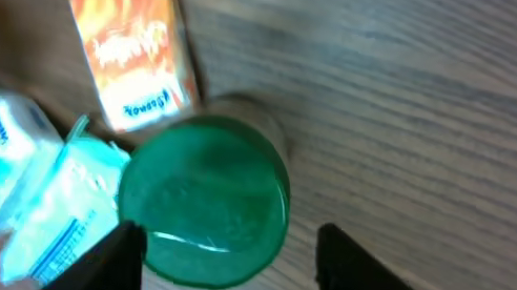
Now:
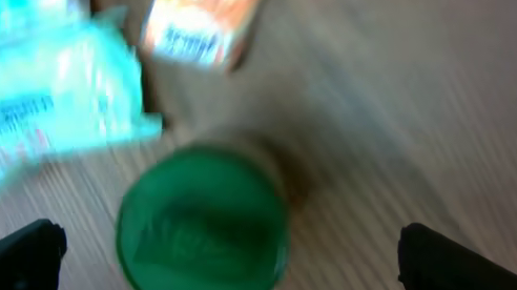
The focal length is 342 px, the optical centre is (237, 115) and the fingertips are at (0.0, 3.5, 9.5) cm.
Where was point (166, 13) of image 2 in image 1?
[114, 100]
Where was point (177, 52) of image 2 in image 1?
[145, 120]
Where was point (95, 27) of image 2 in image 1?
[72, 146]
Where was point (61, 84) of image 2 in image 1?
[78, 207]
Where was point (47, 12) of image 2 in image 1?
[25, 163]
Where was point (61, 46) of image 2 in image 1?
[59, 180]
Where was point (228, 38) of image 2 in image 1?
[175, 82]
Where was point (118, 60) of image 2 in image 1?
[108, 159]
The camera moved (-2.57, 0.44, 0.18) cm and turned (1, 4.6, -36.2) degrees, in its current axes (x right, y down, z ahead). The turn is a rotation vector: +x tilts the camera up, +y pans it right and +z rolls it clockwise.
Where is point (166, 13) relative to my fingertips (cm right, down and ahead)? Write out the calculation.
Same point in image 1: (114, 100)
Lens distortion: small
Without the rotation = (114, 100) rotated by (-1, -4.6, 36.2) degrees = (116, 25)
Shift in x = 116 - 166 = -50 px
Pixels from centre = 116 - 237 = -121 px
Depth = (focal length · move right - pixels from centre · move ahead) / shift = (342 · (-2.57) - (-121) · 0.18) / (-50) = (-878.94 - (-21.78)) / (-50) = -857.16 / (-50) = 17.1 cm
Right of the camera = (x - centre x) · depth / focal length = (166 - 237) · 17.1 / 342 = -3.6 cm
Down from the camera = (y - centre y) · depth / focal length = (13 - 115) · 17.1 / 342 = -5.1 cm
From the fingertips = (right, down, depth) - fingertips = (-3.6, -5.1, 17.1) - (0.0, 3.5, 9.5) = (-3.6, -8.6, 7.6) cm
Between the fingers? no
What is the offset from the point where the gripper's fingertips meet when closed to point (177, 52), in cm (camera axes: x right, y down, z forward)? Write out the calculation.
Same point in image 1: (145, 120)
Lens distortion: small
Without the rotation = (145, 120) rotated by (-1, -4.6, 36.2) degrees = (130, 61)
Shift in x = 130 - 177 = -47 px
Pixels from centre = 130 - 237 = -107 px
Depth = (focal length · move right - pixels from centre · move ahead) / shift = (342 · (-2.57) - (-107) · 0.18) / (-47) = (-878.94 - (-19.26)) / (-47) = -859.68 / (-47) = 18.3 cm
Right of the camera = (x - centre x) · depth / focal length = (177 - 237) · 18.3 / 342 = -3.2 cm
Down from the camera = (y - centre y) · depth / focal length = (52 - 115) · 18.3 / 342 = -3.4 cm
From the fingertips = (right, down, depth) - fingertips = (-3.2, -3.4, 18.3) - (0.0, 3.5, 9.5) = (-3.2, -6.9, 8.8) cm
Between the fingers? no
